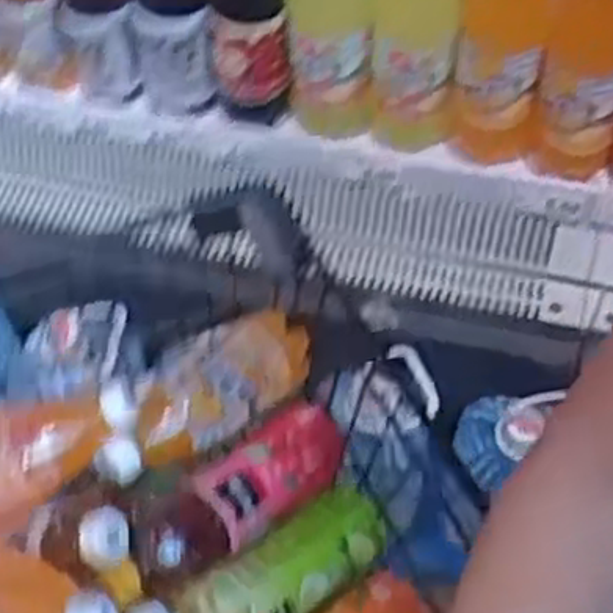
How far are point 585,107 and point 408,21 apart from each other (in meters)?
0.188

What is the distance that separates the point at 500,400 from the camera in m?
1.203

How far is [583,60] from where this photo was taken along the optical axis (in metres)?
1.036

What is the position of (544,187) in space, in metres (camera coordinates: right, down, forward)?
(0.250, -0.126, 1.182)

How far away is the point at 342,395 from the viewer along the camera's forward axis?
119.9 centimetres

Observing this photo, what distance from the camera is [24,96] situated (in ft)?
4.208

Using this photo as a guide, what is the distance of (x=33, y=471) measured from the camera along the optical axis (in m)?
0.769

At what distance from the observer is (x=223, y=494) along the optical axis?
0.766 metres

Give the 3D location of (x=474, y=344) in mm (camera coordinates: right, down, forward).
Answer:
(178, 40, 1192)

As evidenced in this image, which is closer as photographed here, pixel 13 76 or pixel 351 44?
pixel 351 44

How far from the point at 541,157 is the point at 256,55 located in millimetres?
317

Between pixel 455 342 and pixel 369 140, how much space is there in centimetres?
23.8

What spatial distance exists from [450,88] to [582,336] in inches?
11.52

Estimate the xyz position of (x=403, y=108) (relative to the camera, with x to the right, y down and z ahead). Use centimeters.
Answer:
(10.1, -20.7, 116.8)

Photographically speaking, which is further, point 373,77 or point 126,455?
point 373,77

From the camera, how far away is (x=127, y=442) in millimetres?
778

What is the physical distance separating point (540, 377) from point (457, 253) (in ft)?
0.514

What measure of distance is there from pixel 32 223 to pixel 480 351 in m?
0.537

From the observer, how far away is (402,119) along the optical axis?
1190 millimetres

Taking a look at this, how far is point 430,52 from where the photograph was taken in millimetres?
1076

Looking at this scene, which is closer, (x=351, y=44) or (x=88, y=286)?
(x=351, y=44)

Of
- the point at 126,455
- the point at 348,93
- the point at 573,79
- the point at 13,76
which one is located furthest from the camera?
the point at 13,76

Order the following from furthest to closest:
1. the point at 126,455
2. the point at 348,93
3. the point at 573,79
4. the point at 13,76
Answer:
the point at 13,76 > the point at 348,93 > the point at 573,79 > the point at 126,455
